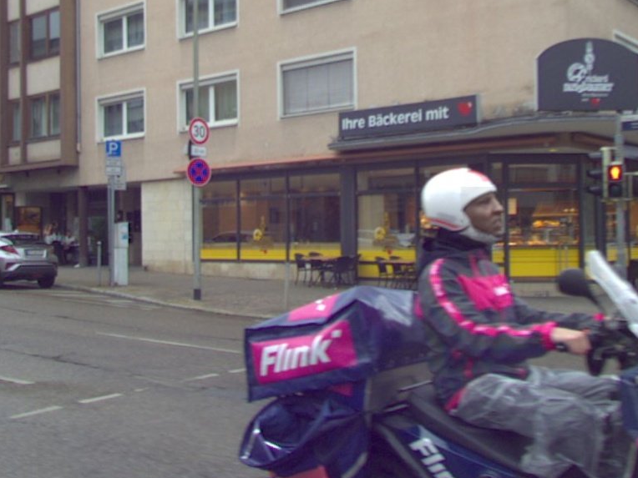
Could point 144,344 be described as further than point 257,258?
No

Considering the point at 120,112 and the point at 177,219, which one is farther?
the point at 120,112

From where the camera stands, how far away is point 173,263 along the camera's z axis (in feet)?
83.7

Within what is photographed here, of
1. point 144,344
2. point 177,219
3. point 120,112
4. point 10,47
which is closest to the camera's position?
point 144,344

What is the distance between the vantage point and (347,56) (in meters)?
21.5

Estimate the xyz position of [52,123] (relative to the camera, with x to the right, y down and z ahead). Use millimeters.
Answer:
(-9708, -4095, 29343)

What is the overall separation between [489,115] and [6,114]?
764 inches

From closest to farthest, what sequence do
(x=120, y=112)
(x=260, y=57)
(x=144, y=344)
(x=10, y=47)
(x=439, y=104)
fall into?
1. (x=144, y=344)
2. (x=439, y=104)
3. (x=260, y=57)
4. (x=120, y=112)
5. (x=10, y=47)

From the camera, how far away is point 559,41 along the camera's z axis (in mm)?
16762

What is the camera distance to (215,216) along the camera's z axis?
101 ft

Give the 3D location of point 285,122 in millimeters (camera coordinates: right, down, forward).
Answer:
(-953, -3096, 22559)

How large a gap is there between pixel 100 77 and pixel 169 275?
725 cm

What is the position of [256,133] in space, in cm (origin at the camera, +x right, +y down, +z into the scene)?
(-177, -290, 2319)

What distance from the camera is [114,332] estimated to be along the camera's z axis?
39.9 ft

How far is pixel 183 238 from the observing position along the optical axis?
82.7 ft

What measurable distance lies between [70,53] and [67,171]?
398 cm

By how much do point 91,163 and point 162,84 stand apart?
4233 millimetres

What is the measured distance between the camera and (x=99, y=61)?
27515 mm

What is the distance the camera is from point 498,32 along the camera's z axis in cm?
1892

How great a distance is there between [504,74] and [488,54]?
2.01ft

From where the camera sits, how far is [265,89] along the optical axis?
23026 millimetres

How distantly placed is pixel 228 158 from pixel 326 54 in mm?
4319

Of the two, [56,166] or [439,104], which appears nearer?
[439,104]
